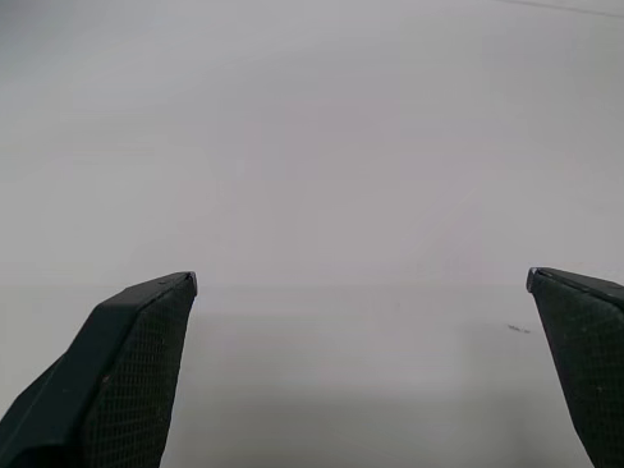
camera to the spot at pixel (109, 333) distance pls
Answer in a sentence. It's roughly 2.7 inches from the lens.
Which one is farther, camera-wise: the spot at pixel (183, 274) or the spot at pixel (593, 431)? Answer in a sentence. The spot at pixel (183, 274) is further.
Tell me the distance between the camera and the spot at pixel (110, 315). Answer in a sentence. The camera is 2.8 inches from the spot at pixel (110, 315).
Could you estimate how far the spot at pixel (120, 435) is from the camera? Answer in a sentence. The camera is 2.6 inches from the spot at pixel (120, 435).
